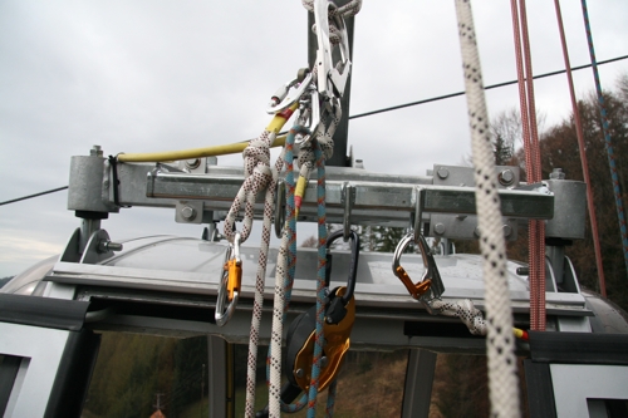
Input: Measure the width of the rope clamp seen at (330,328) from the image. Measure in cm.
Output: 7.5 centimeters
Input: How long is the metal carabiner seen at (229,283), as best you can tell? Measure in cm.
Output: 11.0 centimeters
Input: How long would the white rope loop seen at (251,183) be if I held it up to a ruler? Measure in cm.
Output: 14.2 centimeters
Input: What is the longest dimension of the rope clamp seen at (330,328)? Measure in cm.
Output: 21.6 centimeters
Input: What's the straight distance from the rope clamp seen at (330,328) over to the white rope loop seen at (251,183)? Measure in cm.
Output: 22.2 centimeters
